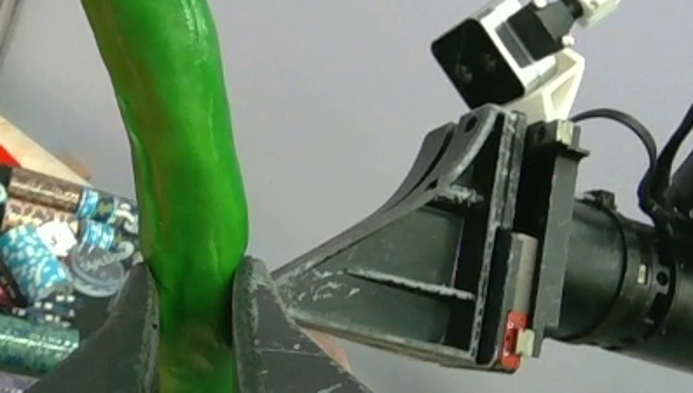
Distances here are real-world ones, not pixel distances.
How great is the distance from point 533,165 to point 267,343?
22.8 cm

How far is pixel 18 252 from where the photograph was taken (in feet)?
1.945

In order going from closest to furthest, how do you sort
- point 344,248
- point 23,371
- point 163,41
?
point 163,41, point 344,248, point 23,371

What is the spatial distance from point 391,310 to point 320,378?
0.201 m

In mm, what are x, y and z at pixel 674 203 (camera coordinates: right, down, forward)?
(129, 2, 331)

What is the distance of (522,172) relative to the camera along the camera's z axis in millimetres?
313

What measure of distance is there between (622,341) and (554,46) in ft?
0.405

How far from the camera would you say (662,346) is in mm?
335

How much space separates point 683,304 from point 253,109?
1.889ft

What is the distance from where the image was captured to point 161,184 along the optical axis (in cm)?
12.7

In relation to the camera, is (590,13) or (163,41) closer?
(163,41)

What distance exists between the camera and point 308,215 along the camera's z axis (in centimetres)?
85.4

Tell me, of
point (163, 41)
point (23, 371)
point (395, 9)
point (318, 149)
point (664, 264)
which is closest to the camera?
point (163, 41)

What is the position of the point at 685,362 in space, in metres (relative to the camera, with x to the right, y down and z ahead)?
(0.138, 0.069, 0.345)

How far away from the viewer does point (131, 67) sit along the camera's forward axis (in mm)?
118

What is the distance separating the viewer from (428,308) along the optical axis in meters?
0.295

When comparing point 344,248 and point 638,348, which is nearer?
point 344,248

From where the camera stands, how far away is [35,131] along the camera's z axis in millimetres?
944

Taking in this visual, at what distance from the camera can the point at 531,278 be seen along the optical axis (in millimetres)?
296

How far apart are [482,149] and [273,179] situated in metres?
0.562

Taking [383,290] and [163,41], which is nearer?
[163,41]

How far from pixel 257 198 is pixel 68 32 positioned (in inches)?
12.30

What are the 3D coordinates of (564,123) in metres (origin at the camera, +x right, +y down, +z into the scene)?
(0.080, -0.028, 0.301)
